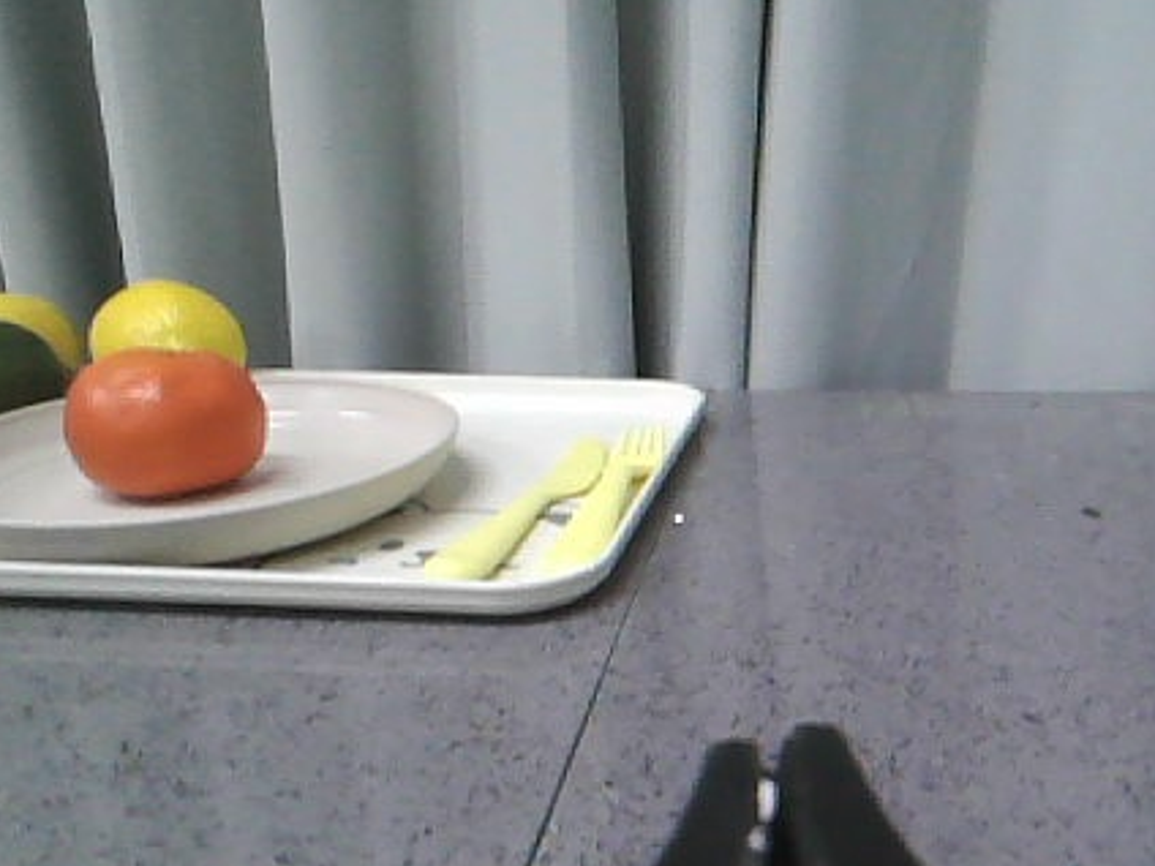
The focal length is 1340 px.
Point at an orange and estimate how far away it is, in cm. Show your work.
Location: (164, 423)
Edges: (164, 352), (164, 496)
Size in the image = 496 − 352 = 144 px
Physical size ≈ 5.5 cm
Distance from the camera = focal length × physical size ÷ size in the image = 1340 × 5.5 ÷ 144 = 51.2 cm
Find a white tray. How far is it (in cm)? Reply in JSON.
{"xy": [516, 418], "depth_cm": 65.0}
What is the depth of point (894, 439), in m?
0.624
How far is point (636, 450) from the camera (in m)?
0.578
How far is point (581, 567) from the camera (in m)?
0.437
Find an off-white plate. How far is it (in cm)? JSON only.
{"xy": [352, 445], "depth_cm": 60.3}
